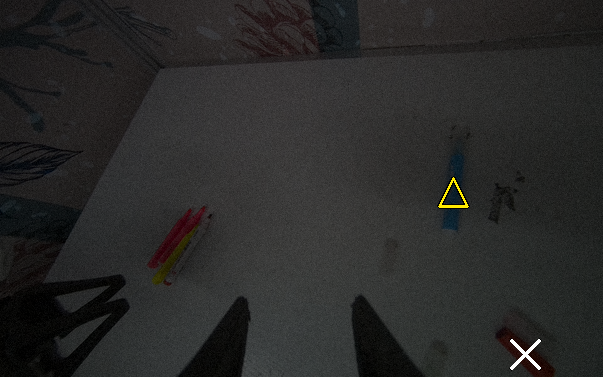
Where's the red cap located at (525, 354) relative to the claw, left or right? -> right
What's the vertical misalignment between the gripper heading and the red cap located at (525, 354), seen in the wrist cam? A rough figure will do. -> 132 millimeters down
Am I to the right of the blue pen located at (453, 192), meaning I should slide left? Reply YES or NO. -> NO
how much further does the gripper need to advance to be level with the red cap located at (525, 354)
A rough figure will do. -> ~45 millimeters
